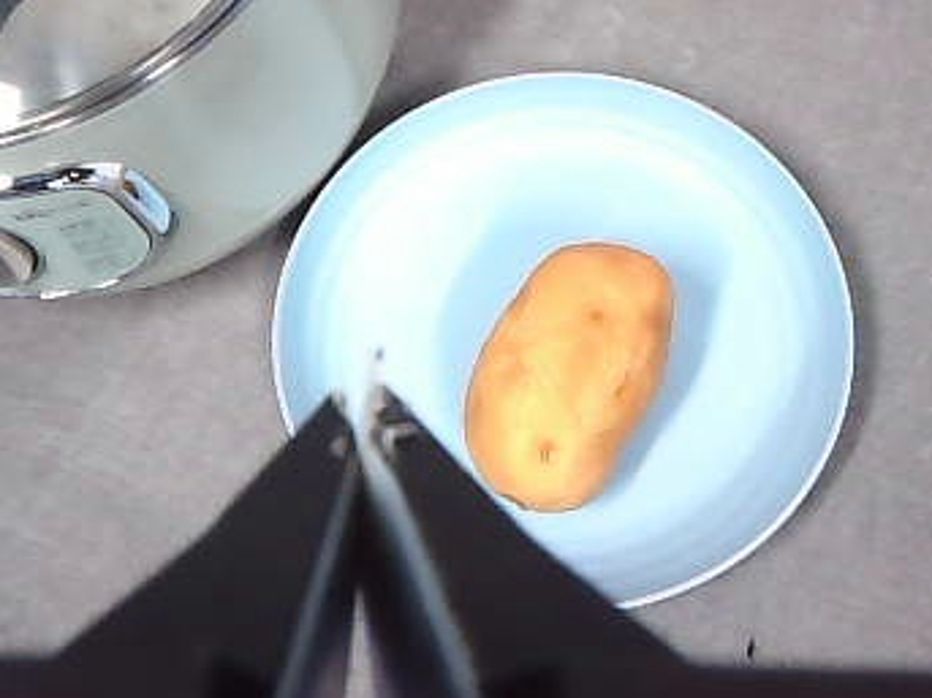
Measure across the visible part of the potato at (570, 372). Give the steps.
True size: about 5.4 cm
Edge pixels: (496, 329), (643, 415)
Size in the image = sqrt((643 - 496)^2 + (415 - 329)^2) = 170 px
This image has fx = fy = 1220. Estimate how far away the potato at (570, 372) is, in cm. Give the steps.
Depth = focal length * true size / size in the image = 1220 * 5.4 / 170 = 38.8 cm
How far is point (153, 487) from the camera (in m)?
0.458
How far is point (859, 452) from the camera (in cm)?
41.6
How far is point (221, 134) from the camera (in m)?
0.412
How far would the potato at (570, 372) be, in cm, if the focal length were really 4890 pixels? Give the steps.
Depth = focal length * true size / size in the image = 4890 * 5.4 / 170 = 155.3 cm
